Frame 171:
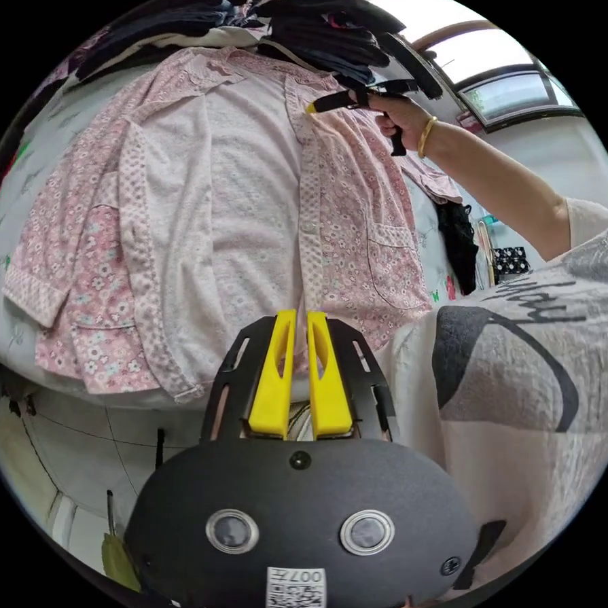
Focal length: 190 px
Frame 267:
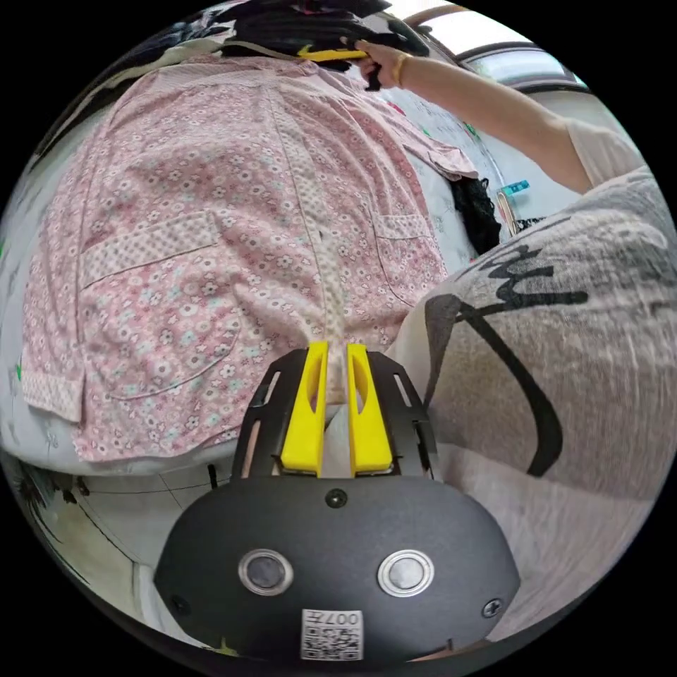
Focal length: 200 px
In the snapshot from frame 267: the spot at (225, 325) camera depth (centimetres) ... 15
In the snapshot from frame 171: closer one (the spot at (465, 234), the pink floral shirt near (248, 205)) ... pink floral shirt near (248, 205)
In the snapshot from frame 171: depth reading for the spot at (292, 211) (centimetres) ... 20
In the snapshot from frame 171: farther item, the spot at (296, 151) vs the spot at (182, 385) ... spot at (296, 151)
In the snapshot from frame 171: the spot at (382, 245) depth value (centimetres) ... 26
